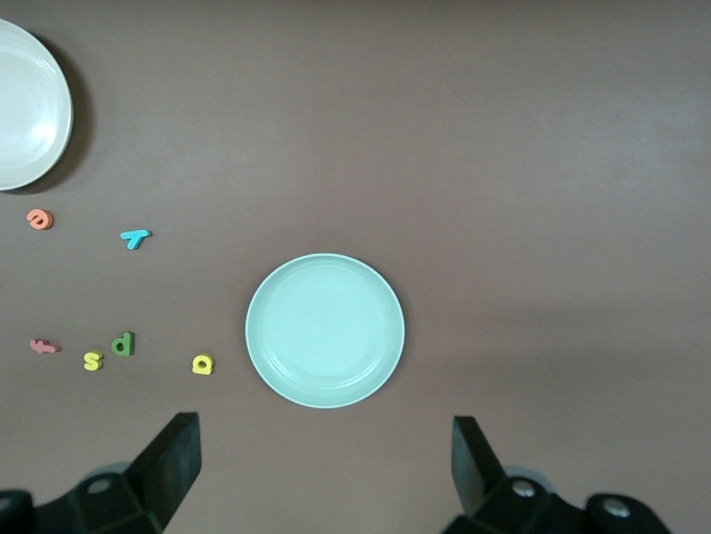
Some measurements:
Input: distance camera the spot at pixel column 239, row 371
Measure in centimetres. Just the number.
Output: 57.0
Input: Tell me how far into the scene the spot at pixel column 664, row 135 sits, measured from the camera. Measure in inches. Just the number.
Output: 20.8
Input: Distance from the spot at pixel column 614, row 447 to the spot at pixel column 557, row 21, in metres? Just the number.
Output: 0.554
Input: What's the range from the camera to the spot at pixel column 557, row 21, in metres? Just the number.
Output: 0.513
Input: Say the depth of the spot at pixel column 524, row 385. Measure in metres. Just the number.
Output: 0.567
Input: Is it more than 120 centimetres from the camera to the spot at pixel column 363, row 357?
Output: No
